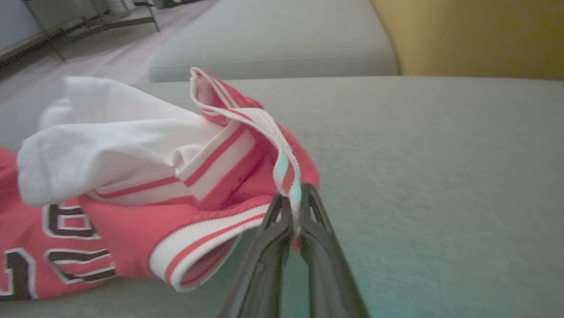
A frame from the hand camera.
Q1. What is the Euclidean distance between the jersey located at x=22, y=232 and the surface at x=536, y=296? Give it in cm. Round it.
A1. roughly 30 cm

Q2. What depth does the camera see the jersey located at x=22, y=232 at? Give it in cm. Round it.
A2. roughly 15 cm

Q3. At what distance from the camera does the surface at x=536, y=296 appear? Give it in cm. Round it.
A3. roughly 11 cm

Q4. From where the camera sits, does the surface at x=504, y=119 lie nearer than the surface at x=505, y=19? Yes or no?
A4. yes

